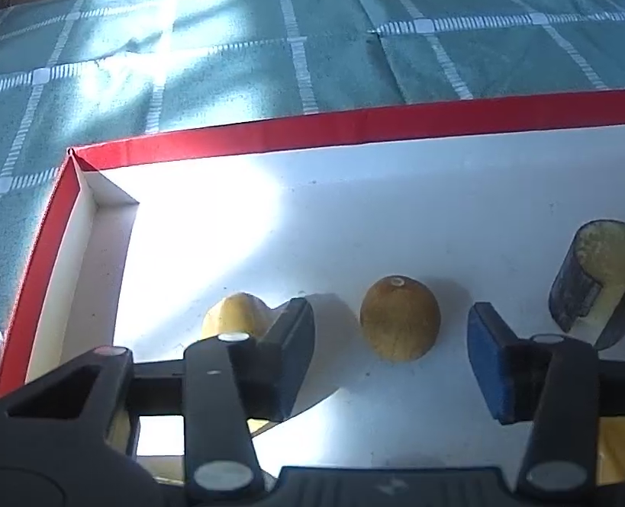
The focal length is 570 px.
Input: Guess how far the brown round fruit @ <400, 317> is from the lens. Measure in m. No need to be exact.
Output: 0.18
Input: Now find how far the red-rimmed tray @ <51, 241> is from the spot at pixel <470, 443>. Measure in m. No need to be exact.
Output: 0.17
Input: Which one is closer up, the spot at pixel <230, 388> or the red-rimmed tray @ <51, 241>?
Output: spot at pixel <230, 388>
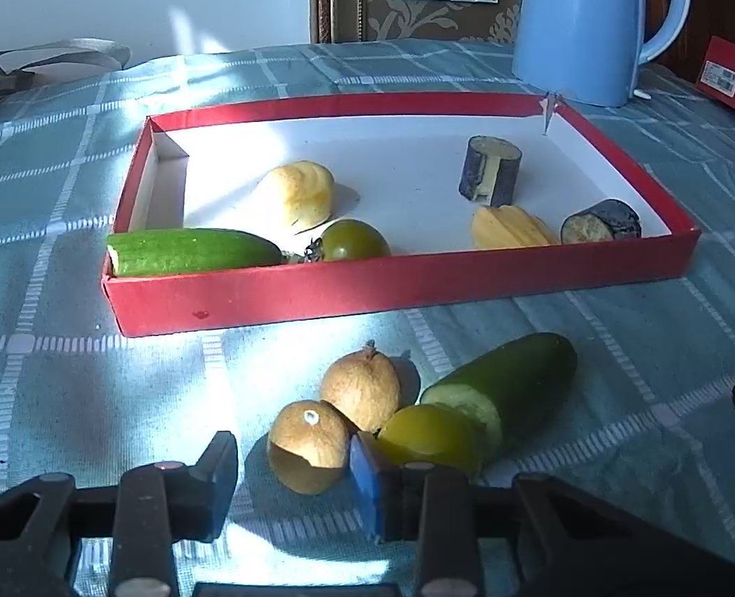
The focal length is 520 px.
Input: Guess how far the green tomato @ <427, 439> is from the lens. Measure in m. No need to be exact.
Output: 0.15
Input: Now find how far the blue kettle @ <590, 3> is from the green tomato @ <427, 439>. Measure in m. No need to be exact.
Output: 0.53
Input: Which one is closer up, the spot at pixel <195, 376> or the cucumber @ <506, 384>?
Output: cucumber @ <506, 384>
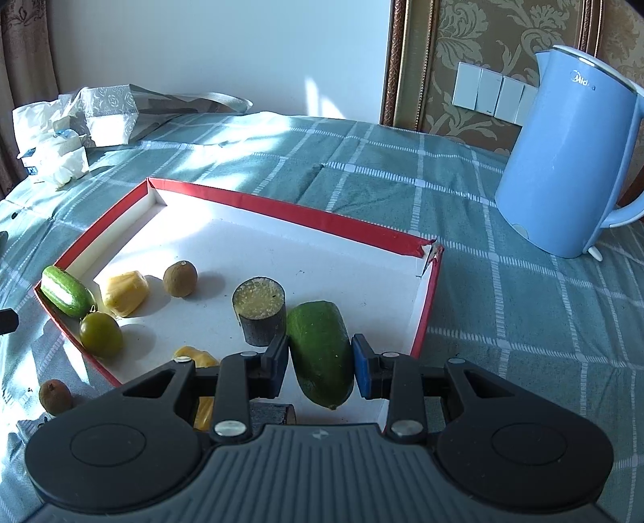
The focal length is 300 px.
Input: Guess how far the brown kiwi @ <180, 279> is from the lens. Measure in m. No need to be exact.
Output: 0.21
Input: Now find how far the red box @ <282, 209> is from the spot at pixel <238, 308>. Measure in m. No need to be exact.
Output: 0.11
Input: Which one is closer up, the green tomato @ <101, 334> or the red box @ <282, 209>?
Output: green tomato
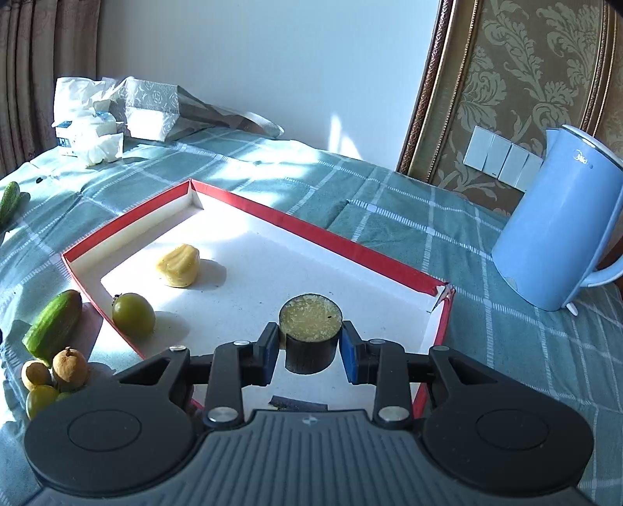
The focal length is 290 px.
Input: Guess how far the red-rimmed white tray @ <345, 247> is from the lens. Measure in m. No need to be exact.
Output: 0.28
Input: Now find how far the spot at pixel <158, 201> is from the red-rimmed white tray @ <345, 247>. Measure in m. No need to be exact.
Output: 0.21
Input: Which one is closer up, the green tomato @ <133, 314> or the spot at pixel <186, 163>?
Output: green tomato @ <133, 314>
